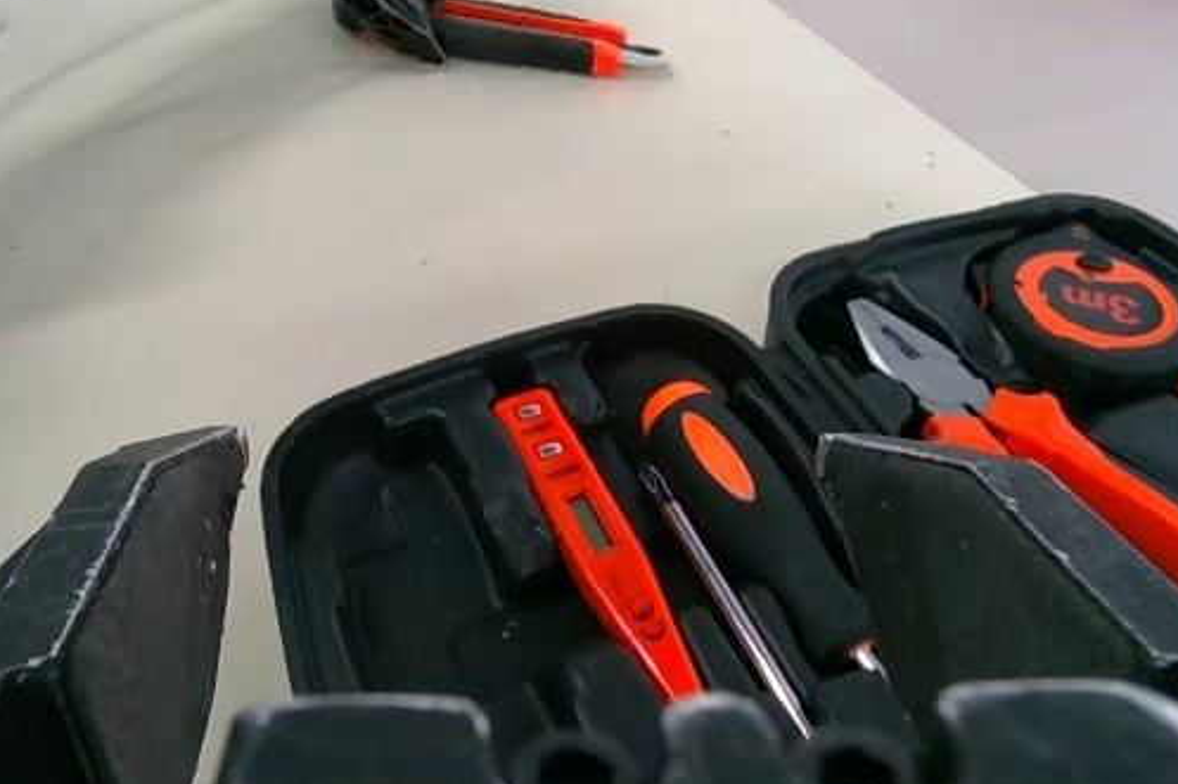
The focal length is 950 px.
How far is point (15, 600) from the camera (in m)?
0.061
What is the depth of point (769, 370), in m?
0.253
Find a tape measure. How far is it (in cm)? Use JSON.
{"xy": [1086, 306], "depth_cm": 26.7}
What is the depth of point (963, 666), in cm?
7.6
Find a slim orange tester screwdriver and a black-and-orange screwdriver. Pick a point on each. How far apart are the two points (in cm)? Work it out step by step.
Slim orange tester screwdriver: at (591, 541), depth ≈ 22.6 cm
Black-and-orange screwdriver: at (733, 482), depth ≈ 23.3 cm
Gap across the image ≈ 3.8 cm
Depth gap = 23.3 - 22.6 = 0.7 cm
Total distance = √(gap across the image² + depth gap²) = √(3.8² + 0.7²) = 3.9 cm
